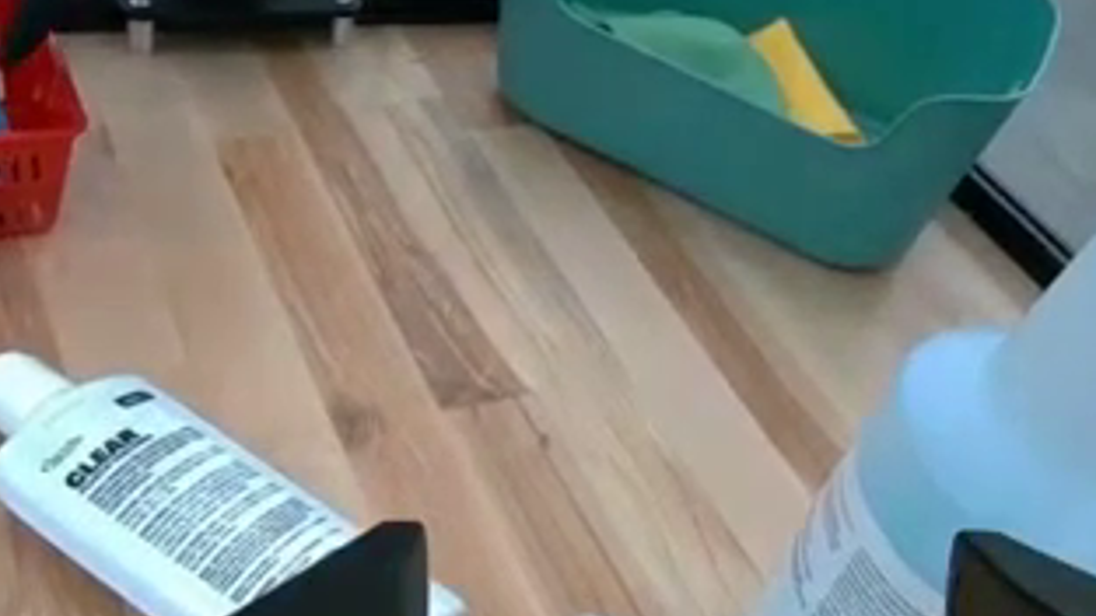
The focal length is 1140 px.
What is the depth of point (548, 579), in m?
0.41
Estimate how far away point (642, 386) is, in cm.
49.4
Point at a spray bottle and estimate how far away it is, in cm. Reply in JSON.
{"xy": [1027, 432], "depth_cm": 26.4}
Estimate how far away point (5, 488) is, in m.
0.36
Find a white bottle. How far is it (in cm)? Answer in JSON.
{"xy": [134, 484], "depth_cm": 35.6}
